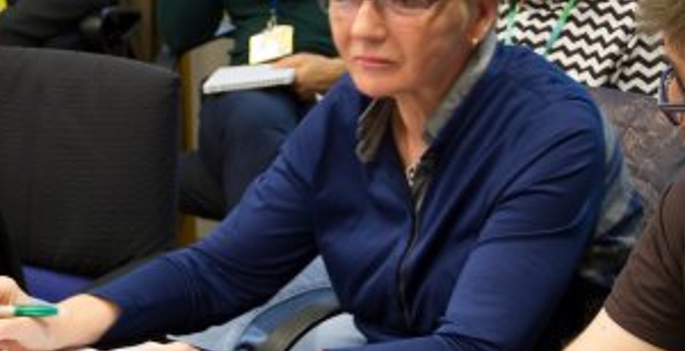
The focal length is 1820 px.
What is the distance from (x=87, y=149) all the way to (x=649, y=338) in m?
1.44

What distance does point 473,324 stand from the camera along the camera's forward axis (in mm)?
2238

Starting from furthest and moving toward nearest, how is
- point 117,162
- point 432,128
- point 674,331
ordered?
1. point 117,162
2. point 432,128
3. point 674,331

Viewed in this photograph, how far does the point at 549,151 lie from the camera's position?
7.70ft

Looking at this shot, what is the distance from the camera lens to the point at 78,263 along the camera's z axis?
3.28 meters

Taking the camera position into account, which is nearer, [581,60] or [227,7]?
[581,60]

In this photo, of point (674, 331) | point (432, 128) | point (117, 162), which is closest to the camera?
point (674, 331)

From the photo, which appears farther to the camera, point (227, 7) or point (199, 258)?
point (227, 7)

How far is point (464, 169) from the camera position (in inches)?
94.5

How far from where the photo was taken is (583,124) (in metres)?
2.38

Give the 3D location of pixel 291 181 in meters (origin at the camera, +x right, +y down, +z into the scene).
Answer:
(-0.07, 0.01, 2.58)

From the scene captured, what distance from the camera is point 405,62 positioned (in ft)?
7.82

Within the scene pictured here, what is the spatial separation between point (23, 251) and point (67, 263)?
10cm

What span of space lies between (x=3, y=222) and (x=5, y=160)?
35 cm

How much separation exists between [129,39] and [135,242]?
1.96m

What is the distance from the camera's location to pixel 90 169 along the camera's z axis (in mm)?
3239

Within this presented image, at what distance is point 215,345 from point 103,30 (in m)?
2.11

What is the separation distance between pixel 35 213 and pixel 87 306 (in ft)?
3.24

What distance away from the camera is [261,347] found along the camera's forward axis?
2684 mm

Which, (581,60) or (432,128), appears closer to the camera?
(432,128)

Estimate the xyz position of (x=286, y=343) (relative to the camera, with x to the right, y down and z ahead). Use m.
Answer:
(-0.08, 0.25, 2.68)

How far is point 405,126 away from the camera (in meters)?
2.50

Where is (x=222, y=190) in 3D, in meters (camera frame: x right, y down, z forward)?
(-0.28, 0.03, 4.22)
